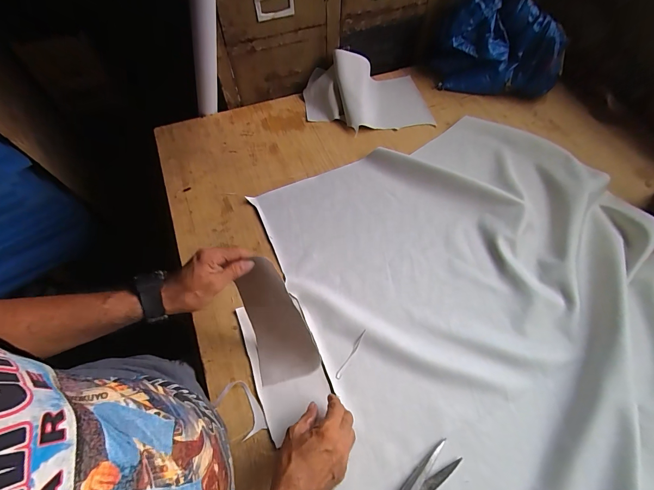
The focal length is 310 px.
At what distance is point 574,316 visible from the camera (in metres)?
0.57

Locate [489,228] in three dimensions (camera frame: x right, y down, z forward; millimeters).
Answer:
(347, -34, 657)

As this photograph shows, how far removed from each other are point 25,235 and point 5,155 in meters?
0.28

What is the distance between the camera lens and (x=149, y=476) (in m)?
0.25

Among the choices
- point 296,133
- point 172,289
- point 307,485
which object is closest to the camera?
point 307,485

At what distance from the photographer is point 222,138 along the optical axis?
783 mm

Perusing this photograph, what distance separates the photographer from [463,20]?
2.711ft

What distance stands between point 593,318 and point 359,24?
879mm

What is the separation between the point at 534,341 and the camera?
55.0 centimetres

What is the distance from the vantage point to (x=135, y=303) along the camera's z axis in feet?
1.31

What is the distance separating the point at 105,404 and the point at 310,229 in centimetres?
47.0

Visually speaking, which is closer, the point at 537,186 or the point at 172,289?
the point at 172,289

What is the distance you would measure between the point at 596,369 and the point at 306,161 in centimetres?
69.1

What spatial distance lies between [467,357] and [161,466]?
1.554ft

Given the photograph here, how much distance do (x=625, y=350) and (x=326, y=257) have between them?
537mm

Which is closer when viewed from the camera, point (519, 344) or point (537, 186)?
point (519, 344)

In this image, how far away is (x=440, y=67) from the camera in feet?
2.89

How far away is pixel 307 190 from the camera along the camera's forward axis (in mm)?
706

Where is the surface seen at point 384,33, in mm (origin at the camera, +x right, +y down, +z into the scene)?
(166, -607, 887)

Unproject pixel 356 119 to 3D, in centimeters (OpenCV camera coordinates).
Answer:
(7.9, -33.6, 82.7)

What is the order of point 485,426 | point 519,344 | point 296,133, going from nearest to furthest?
point 485,426 → point 519,344 → point 296,133

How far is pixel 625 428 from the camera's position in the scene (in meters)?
0.45

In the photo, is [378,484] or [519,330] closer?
[378,484]
